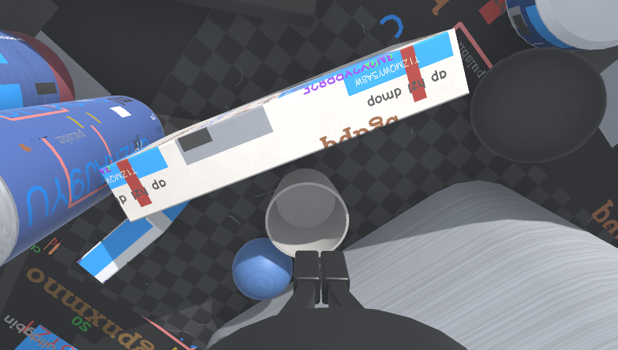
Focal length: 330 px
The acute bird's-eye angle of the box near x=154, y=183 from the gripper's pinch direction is 22°.
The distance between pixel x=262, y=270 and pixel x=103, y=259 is 9cm.
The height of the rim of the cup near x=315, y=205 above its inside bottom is 4cm.
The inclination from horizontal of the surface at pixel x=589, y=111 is 10°.
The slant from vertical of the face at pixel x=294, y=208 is 90°.
